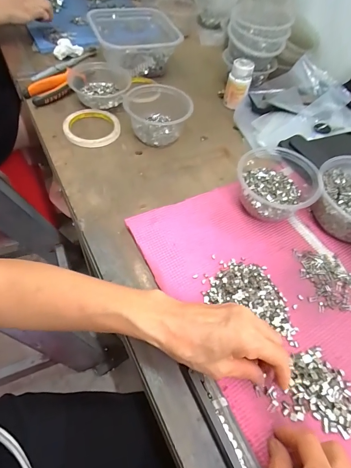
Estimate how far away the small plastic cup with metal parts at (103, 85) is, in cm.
56.9
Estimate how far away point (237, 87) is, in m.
0.57
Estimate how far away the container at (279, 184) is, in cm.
43.6
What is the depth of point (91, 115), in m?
0.53
